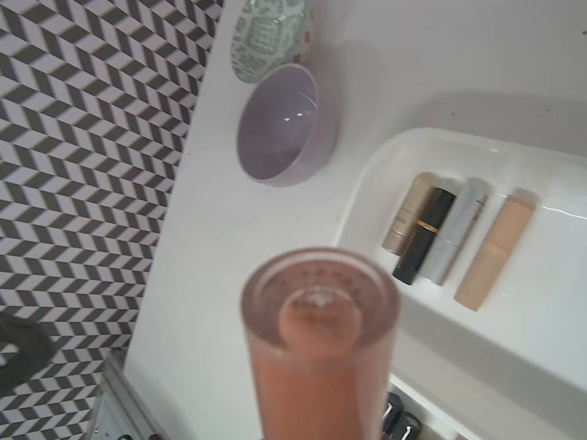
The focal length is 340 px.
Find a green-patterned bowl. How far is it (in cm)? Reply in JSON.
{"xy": [272, 31], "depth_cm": 41.9}
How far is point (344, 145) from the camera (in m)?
0.359
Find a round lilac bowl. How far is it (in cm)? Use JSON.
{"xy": [285, 132], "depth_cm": 40.2}
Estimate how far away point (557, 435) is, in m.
0.227
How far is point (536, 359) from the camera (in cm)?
23.9
